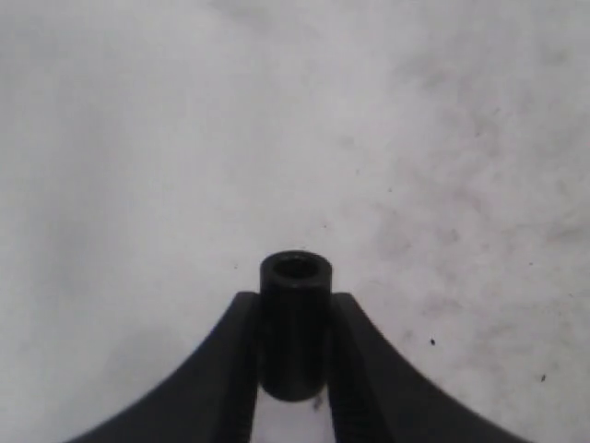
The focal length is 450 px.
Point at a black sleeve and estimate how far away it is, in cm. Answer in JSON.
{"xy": [296, 317], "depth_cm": 10.4}
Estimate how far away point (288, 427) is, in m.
0.162
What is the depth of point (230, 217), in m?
0.173
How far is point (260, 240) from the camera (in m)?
0.173
